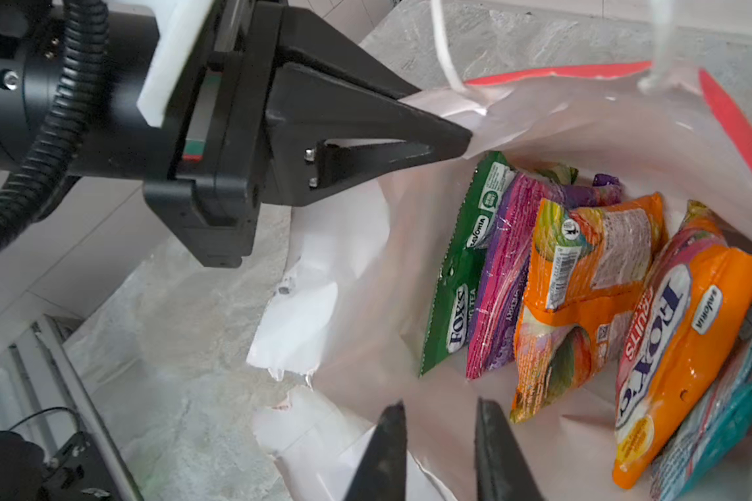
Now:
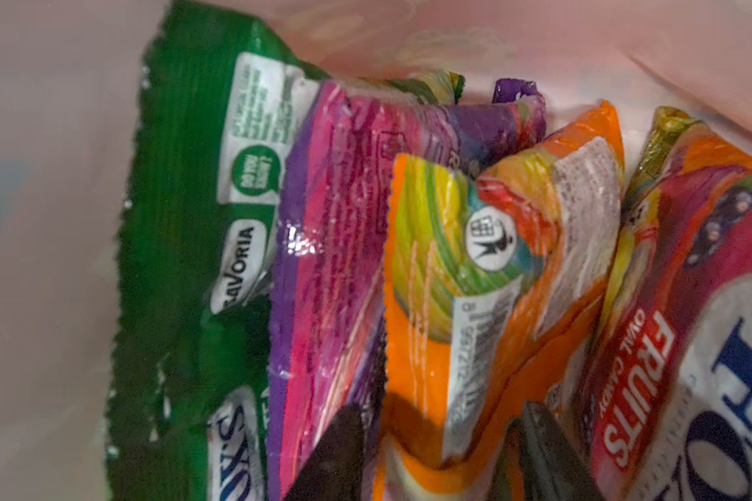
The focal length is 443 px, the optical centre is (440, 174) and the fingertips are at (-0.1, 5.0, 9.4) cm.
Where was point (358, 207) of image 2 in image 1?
[525, 215]
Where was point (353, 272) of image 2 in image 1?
[519, 237]
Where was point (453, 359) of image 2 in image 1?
[553, 269]
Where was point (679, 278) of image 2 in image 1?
[660, 271]
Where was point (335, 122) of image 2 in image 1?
[521, 185]
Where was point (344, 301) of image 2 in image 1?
[514, 247]
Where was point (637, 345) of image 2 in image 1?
[643, 302]
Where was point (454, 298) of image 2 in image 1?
[555, 246]
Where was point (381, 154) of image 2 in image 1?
[534, 198]
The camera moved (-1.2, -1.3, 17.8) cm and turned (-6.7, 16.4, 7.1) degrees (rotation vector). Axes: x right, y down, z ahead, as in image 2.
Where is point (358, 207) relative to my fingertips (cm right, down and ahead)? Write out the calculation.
Same point in image 1: (525, 215)
Lens distortion: small, but non-square pixels can throw off triangulation
Depth by eye ≈ 9.1 cm
Right of the camera = (x - centre x) · depth / focal length = (358 - 440) · 9.1 / 443 = -1.7 cm
Down from the camera = (y - centre y) · depth / focal length = (207 - 174) · 9.1 / 443 = 0.7 cm
Offset = (right, down, depth) - fingertips = (-1.7, 0.7, 9.1) - (-0.1, 5.0, 9.4) = (-1.6, -4.3, -0.3) cm
Between the fingers? no
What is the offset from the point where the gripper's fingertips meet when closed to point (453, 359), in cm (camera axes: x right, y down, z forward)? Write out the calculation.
Same point in image 1: (553, 269)
Lens distortion: small
Corrected for the turn = (553, 269) rotated by (6.7, -16.4, -7.1) degrees = (430, 207)
Disparity in y = 207 - 359 = -152 px
Pixels from centre = 207 - 174 = 33 px
Depth = (focal length · move down - pixels from centre · move ahead) / disparity = (443 · (-1.3) - 33 · 17.8) / (-152) = (-575.9 - 587.4) / (-152) = -1163.3 / (-152) = 7.7 cm
Right of the camera ≈ 0.2 cm
Down from the camera ≈ 3.0 cm
Offset = (right, down, depth) - fingertips = (0.2, 3.0, 7.7) - (-0.1, 5.0, 9.4) = (0.3, -2.0, -1.7) cm
Between the fingers? no
